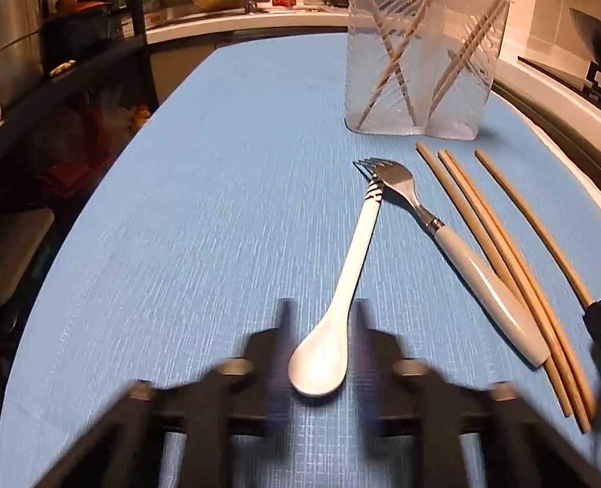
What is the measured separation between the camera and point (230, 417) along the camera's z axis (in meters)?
0.07

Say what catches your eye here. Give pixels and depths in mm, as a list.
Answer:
- white spoon (343, 289): 153 mm

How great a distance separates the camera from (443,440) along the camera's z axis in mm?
53

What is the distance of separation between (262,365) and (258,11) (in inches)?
53.33

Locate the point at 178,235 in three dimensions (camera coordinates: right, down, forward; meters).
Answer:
(-0.076, -0.005, 0.185)

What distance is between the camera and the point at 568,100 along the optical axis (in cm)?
28.2

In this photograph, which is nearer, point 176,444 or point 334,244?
point 176,444

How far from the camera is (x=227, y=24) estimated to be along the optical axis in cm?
70.9

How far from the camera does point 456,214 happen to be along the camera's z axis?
0.19m

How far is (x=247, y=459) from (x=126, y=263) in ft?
0.43

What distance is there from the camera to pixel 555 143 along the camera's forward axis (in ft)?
1.01

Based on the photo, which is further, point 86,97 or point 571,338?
point 86,97

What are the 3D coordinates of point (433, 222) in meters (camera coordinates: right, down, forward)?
(0.080, -0.012, 0.177)

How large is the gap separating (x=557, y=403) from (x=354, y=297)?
0.402ft

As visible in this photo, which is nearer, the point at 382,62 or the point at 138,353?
the point at 138,353

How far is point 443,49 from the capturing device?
8.37 inches

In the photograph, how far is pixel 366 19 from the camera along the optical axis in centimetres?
20.3

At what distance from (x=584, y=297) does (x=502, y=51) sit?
66.9 centimetres
